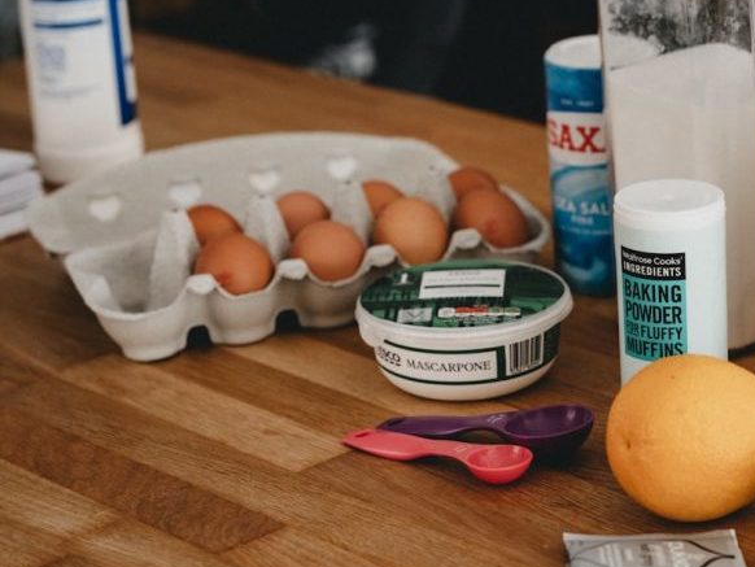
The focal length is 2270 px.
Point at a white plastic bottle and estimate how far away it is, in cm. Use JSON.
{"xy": [670, 271], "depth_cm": 110.4}
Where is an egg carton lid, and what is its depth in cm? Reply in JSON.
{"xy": [218, 182], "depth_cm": 145.4}
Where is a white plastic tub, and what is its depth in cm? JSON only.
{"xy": [465, 327], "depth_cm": 116.5}
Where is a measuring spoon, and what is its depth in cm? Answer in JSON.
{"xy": [511, 426], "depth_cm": 112.3}
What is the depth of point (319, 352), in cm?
126.2
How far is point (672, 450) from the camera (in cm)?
102.3
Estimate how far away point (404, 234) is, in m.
1.28
